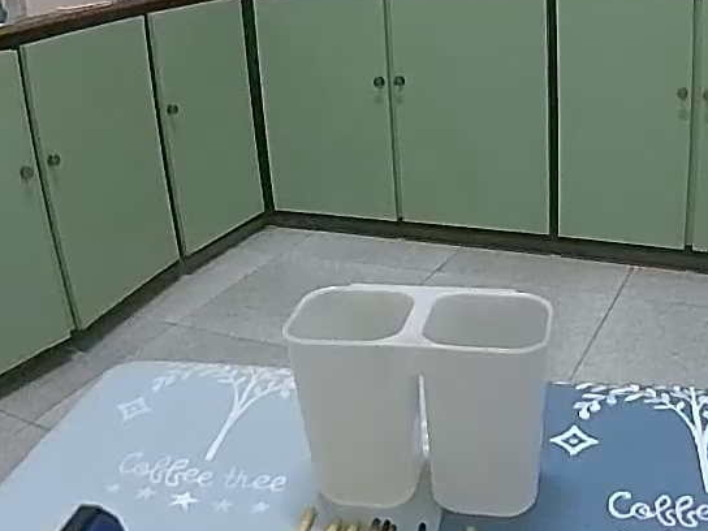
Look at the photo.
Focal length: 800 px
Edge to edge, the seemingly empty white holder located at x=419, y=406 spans 146 mm.
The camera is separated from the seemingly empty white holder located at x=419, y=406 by 474 mm.
